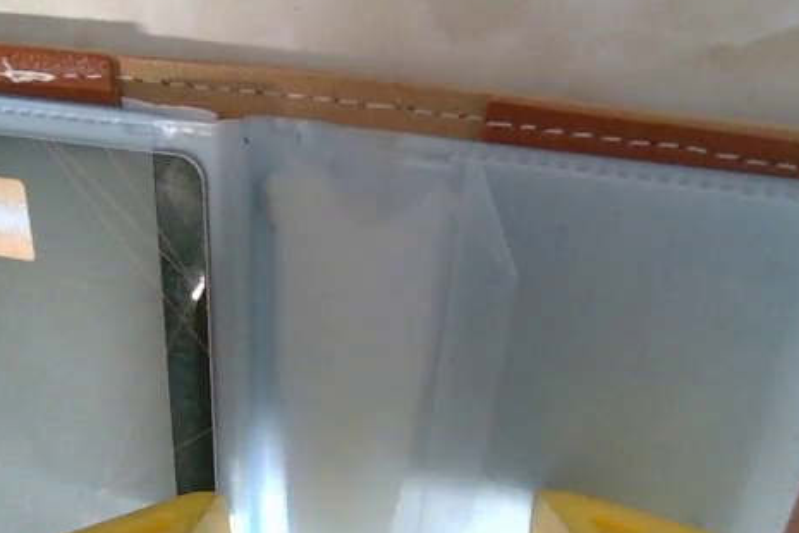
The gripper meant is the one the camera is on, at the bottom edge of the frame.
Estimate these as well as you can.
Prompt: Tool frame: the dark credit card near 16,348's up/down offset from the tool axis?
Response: Offset is 0.020 m up.

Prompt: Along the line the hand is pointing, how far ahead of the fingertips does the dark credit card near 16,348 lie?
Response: Close to 0.014 m.

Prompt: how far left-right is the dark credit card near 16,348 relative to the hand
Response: Approximately 0.053 m to the left.

